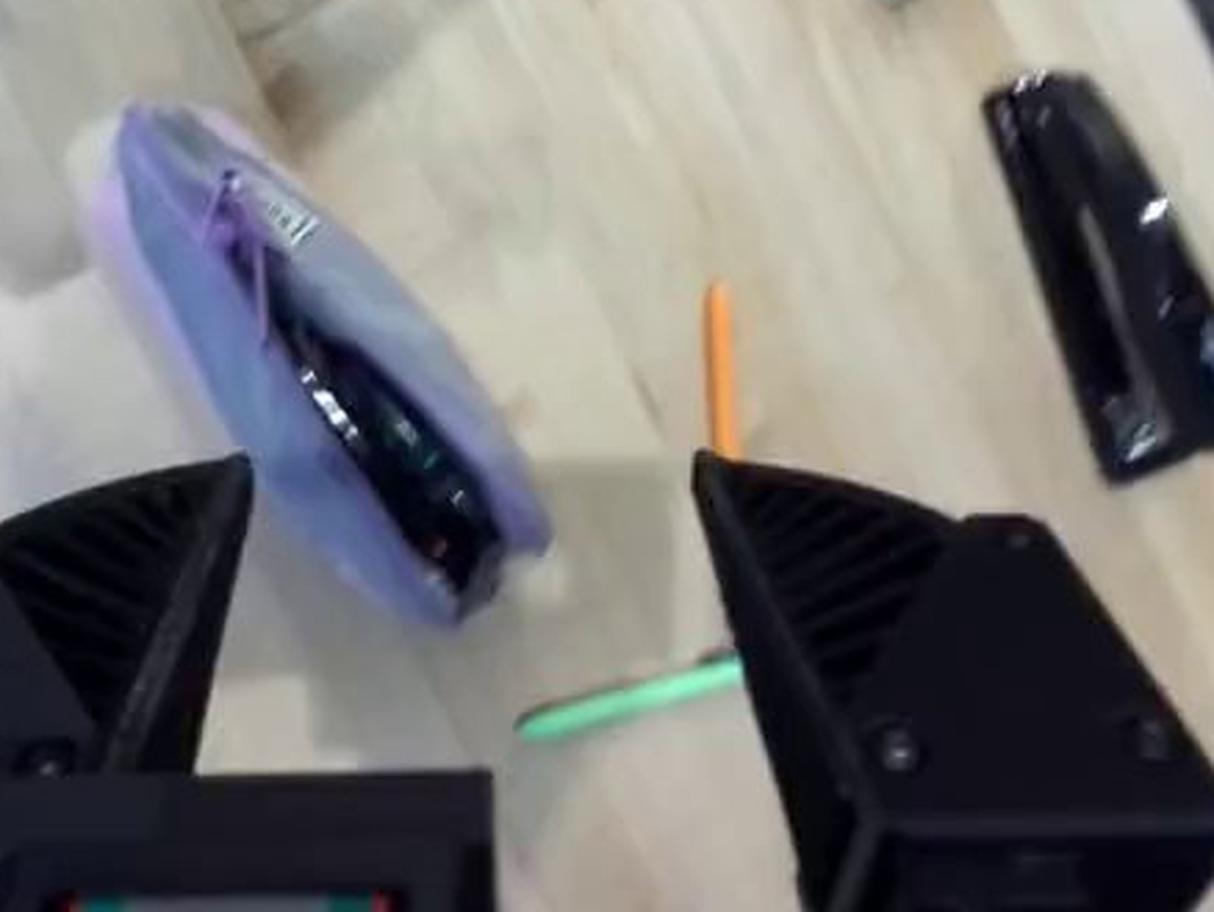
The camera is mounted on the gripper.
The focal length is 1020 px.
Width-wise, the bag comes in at 3.2 inches.
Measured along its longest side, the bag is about 8.7 inches.
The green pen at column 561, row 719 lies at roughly 16.5 inches from the camera.
